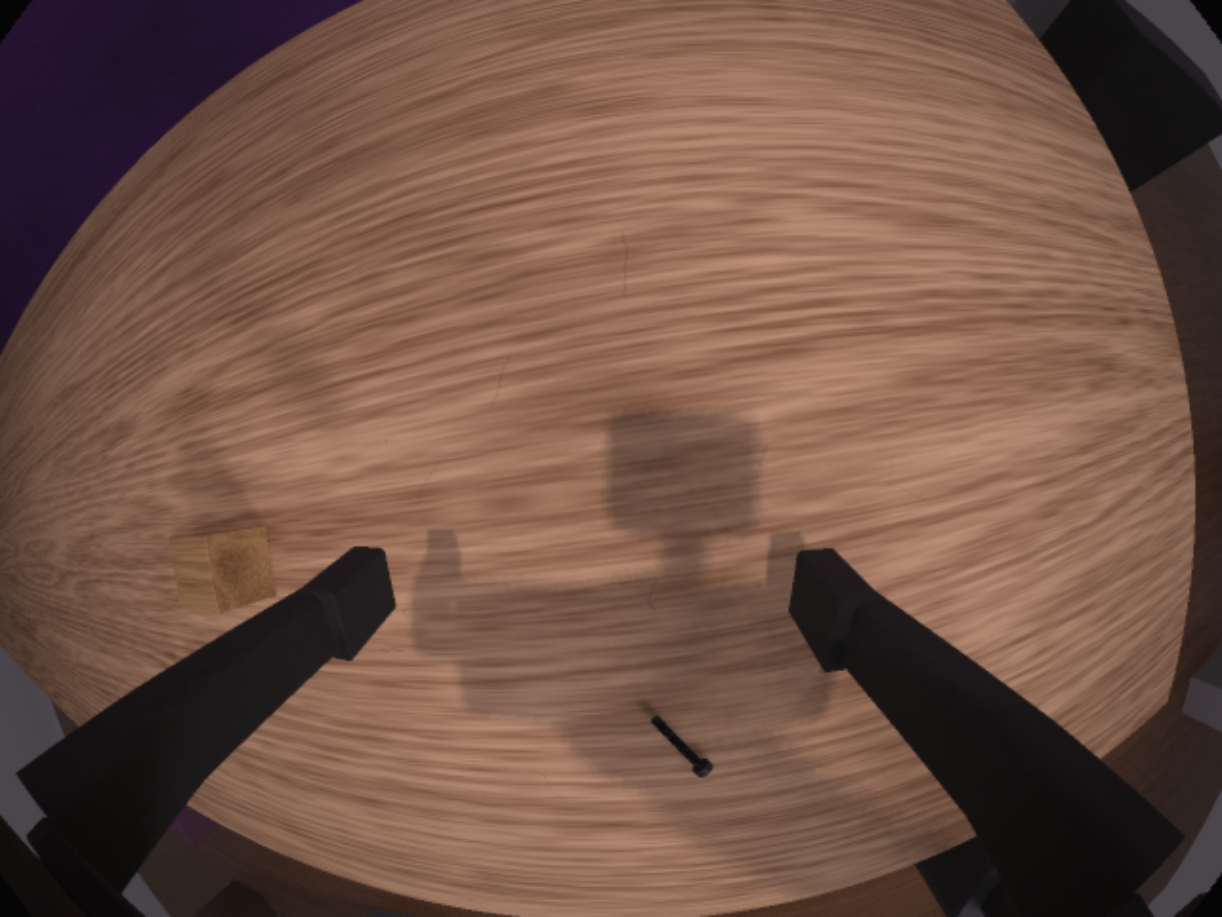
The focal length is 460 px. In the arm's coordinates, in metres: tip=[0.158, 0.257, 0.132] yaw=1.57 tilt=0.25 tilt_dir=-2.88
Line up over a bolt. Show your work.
Bolt: pixel (684, 749)
Spot straight below the gripper: (602, 557)
Gap right in the picture ≈ 0.030 m
Gap up in the picture ≈ -0.074 m
Picture right, in the arm's axes = (cos(yaw), sin(yaw)) = (cos(1.57), sin(1.57)) = (0.001, 1.000)
Picture up, in the arm's axes = (-sin(yaw), cos(yaw)) = (-1.000, 0.001)
Move = gap right × picture right + gap up × picture up = 0.030 × (0.001, 1.000) + (-0.074) × (-1.000, 0.001) = (0.074, 0.030) m
New position = tip + move = (0.158, 0.257) + (0.074, 0.030) = (0.232, 0.287) m
Distance to move = √(0.074² + 0.030²) = 0.080 m
Lined up before moving (within 0.02 m)? 0.080 ≥ 0.02, so no
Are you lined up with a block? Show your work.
Block: pixel (222, 568)
Spot straight below the gripper: (602, 557)
Gap right in the picture ≈ -0.156 m
Gap up in the picture ≈ -0.011 m
Picture right, in the arm's axes = (cos(yaw), sin(yaw)) = (cos(1.57), sin(1.57)) = (0.001, 1.000)
Picture up, in the arm's axes = (-sin(yaw), cos(yaw)) = (-1.000, 0.001)
Move = gap right × picture right + gap up × picture up = -0.156 × (0.001, 1.000) + (-0.011) × (-1.000, 0.001) = (0.011, -0.156) m
New position = tip + move = (0.158, 0.257) + (0.011, -0.156) = (0.169, 0.101) m
Distance to move = √(0.011² + (-0.156)²) = 0.156 m
Lined up (within 0.02 m)? 0.156 ≥ 0.02, so no
